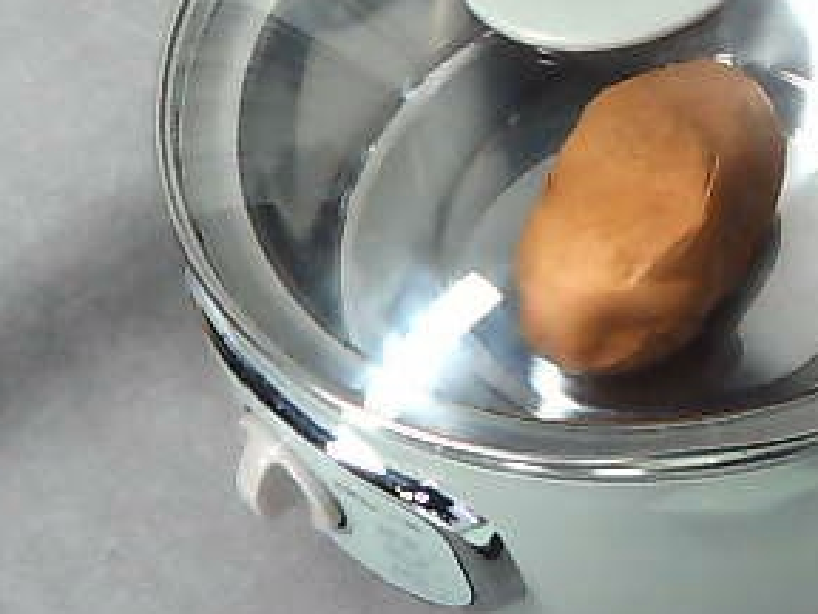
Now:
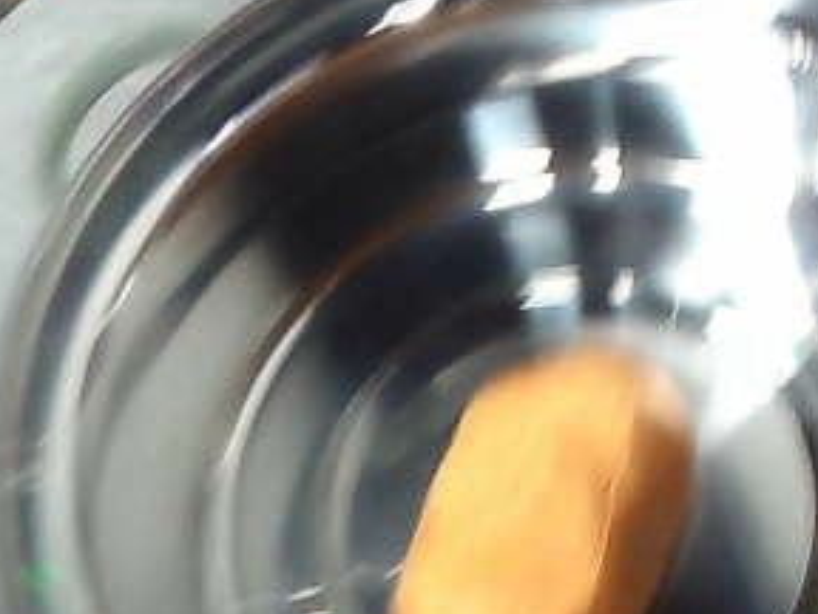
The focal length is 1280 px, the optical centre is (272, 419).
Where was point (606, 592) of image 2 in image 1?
[707, 240]
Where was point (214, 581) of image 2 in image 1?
[338, 283]
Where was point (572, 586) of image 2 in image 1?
[680, 223]
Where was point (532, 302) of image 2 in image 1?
hidden
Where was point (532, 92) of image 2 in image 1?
out of view
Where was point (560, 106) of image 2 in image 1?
out of view
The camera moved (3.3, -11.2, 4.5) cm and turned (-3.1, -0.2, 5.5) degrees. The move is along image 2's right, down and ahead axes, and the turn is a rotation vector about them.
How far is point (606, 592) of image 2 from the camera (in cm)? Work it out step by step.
In image 1: (707, 240)
Lens distortion: small
Corrected for the turn = (707, 240) rotated by (3.1, 0.2, -5.5) degrees = (694, 127)
Disparity in y = 127 - 592 = -465 px
Pixels from centre = 127 - 419 = -292 px
Depth = (focal length × move down - pixels from centre × move ahead) / disparity = (1280 × (-11.2) - (-292) × 4.5) / (-465) = (-14336 - (-1314)) / (-465) = -13022 / (-465) = 28.0 cm
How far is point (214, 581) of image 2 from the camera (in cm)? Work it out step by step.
In image 1: (338, 283)
Lens distortion: small
Corrected for the turn = (338, 283) rotated by (3.1, 0.2, -5.5) degrees = (326, 207)
Disparity in y = 207 - 581 = -374 px
Pixels from centre = 207 - 419 = -212 px
Depth = (focal length × move down - pixels from centre × move ahead) / disparity = (1280 × (-11.2) - (-212) × 4.5) / (-374) = (-14336 - (-954)) / (-374) = -13382 / (-374) = 35.8 cm
